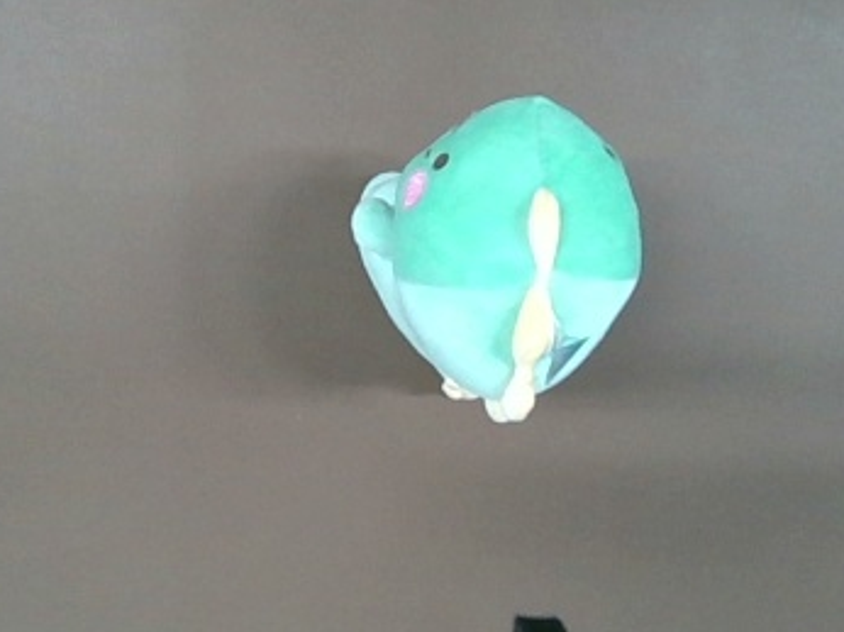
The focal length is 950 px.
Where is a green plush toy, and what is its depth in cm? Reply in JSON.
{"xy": [503, 242], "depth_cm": 36.4}
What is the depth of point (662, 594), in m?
0.56
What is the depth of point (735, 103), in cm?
52.9
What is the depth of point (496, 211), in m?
0.36
